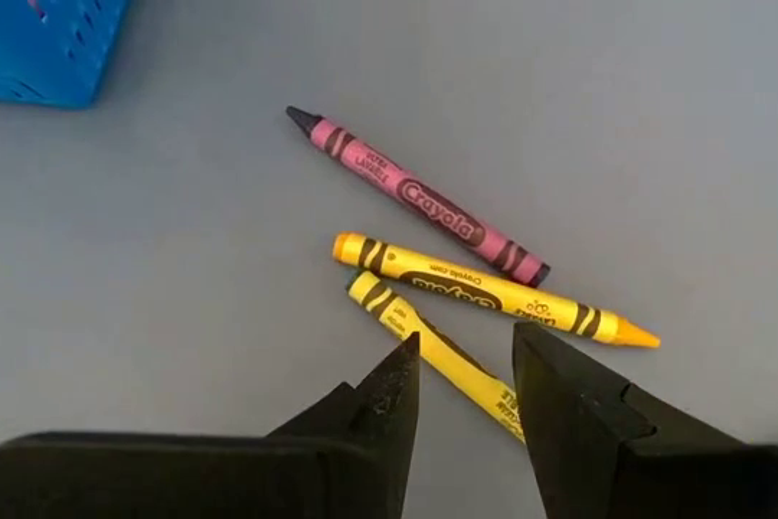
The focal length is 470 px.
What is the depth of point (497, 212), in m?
0.141
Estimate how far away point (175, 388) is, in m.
0.121
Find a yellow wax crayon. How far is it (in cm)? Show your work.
Pixel: (434, 274)
Endpoints: (334, 244), (659, 343)
Span in the image = sqrt((659 - 334)^2 + (343 - 244)^2) = 340 px
Real span ≈ 9.2 cm
Depth = focal length * real span / span in the image = 470 * 9.2 / 340 = 12.7 cm
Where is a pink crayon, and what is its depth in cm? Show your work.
Pixel: (365, 160)
Endpoints: (288, 107), (542, 280)
Span in the image = sqrt((542 - 288)^2 + (280 - 107)^2) = 307 px
Real span ≈ 9.2 cm
Depth = focal length * real span / span in the image = 470 * 9.2 / 307 = 14.1 cm
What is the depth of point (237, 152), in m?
0.143
